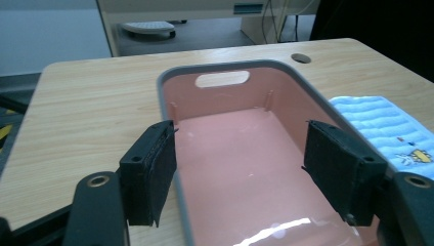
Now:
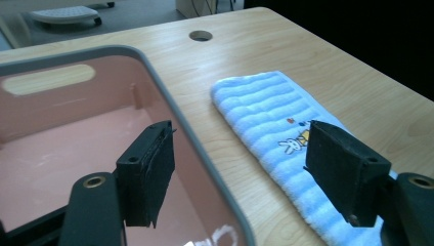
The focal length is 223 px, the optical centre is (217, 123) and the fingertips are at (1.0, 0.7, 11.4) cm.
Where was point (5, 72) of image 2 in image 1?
[203, 70]
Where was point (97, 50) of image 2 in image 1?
[259, 62]
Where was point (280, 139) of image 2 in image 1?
[396, 152]
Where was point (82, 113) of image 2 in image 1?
[227, 107]
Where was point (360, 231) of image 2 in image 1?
out of view
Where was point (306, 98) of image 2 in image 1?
[413, 123]
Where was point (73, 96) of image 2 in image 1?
[227, 93]
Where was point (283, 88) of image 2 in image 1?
[388, 111]
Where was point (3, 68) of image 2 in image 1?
[204, 67]
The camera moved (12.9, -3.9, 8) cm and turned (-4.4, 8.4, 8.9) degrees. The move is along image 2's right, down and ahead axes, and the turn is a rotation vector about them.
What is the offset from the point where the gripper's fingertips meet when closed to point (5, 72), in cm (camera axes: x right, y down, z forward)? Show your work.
Same point in image 1: (203, 70)
Lens distortion: small
Corrected for the turn = (203, 70) rotated by (4.4, -8.4, -8.9) degrees = (159, 56)
Shift in x = 159 - 5 = 154 px
Pixels from centre = 159 - 217 = -58 px
Depth = (focal length * move right - pixels from centre * move ahead) / shift = (223 * 12.9 - (-58) * 8) / 154 = (2876.7 - (-464)) / 154 = 3340.7 / 154 = 21.7 cm
Right of the camera ≈ -20.8 cm
Down from the camera ≈ -5.0 cm
Offset = (right, down, depth) - fingertips = (-20.8, -5.0, 21.7) - (1.0, 0.7, 11.4) = (-21.8, -5.7, 10.3) cm
Between the fingers? no
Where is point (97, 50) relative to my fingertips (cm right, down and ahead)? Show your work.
Same point in image 1: (259, 62)
Lens distortion: small
Corrected for the turn = (259, 62) rotated by (4.4, -8.4, -8.9) degrees = (215, 41)
Shift in x = 215 - 97 = 118 px
Pixels from centre = 215 - 217 = -2 px
Depth = (focal length * move right - pixels from centre * move ahead) / shift = (223 * 12.9 - (-2) * 8) / 118 = (2876.7 - (-16)) / 118 = 2892.7 / 118 = 24.5 cm
Right of the camera = (x - centre x) * depth / focal length = (97 - 217) * 24.5 / 223 = -13.2 cm
Down from the camera = (y - centre y) * depth / focal length = (50 - 123) * 24.5 / 223 = -8.0 cm
Offset = (right, down, depth) - fingertips = (-13.2, -8.0, 24.5) - (1.0, 0.7, 11.4) = (-14.2, -8.7, 13.1) cm
Between the fingers? no
